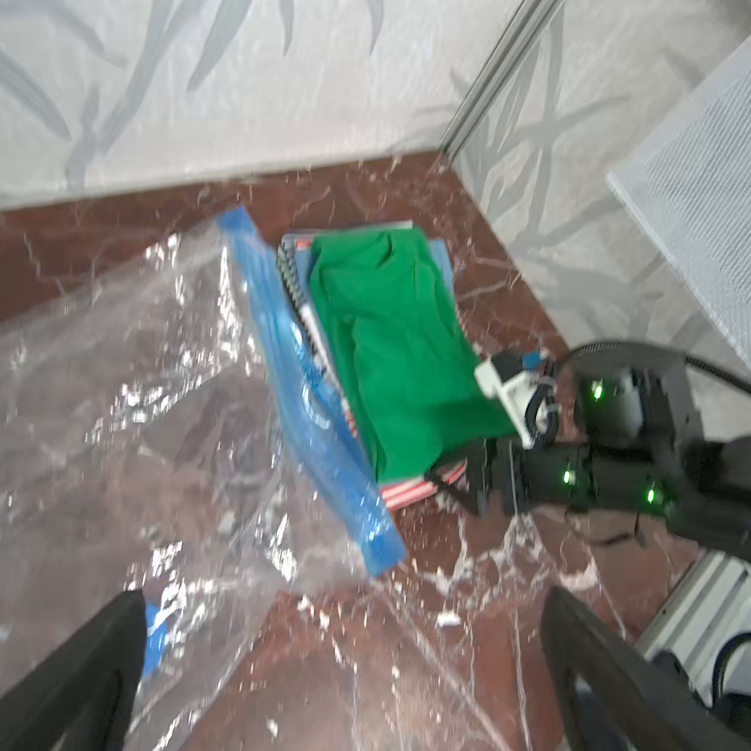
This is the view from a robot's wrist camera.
Compute the real length of the green garment.
[A] 12.6 cm [B] 25.9 cm
Answer: [B] 25.9 cm
How far is the green garment from me, looking through this camera?
[A] 29.4 cm [B] 45.9 cm
Answer: [B] 45.9 cm
